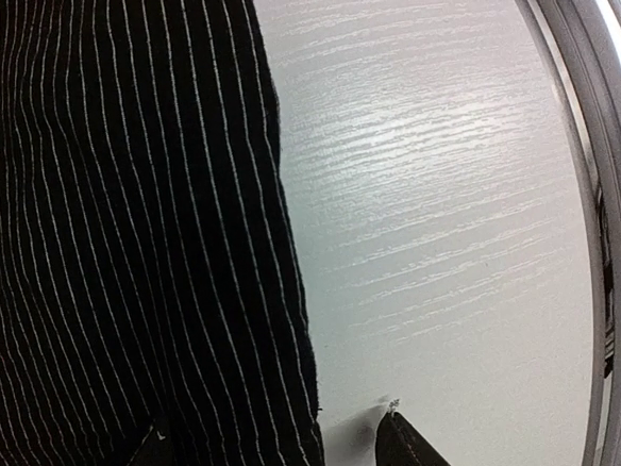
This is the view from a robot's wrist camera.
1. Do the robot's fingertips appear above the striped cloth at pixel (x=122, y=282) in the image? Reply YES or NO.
NO.
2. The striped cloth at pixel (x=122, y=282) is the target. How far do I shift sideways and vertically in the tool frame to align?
0.043 meters left, 0.038 meters up.
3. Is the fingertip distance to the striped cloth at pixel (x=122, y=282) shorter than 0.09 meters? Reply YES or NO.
YES.
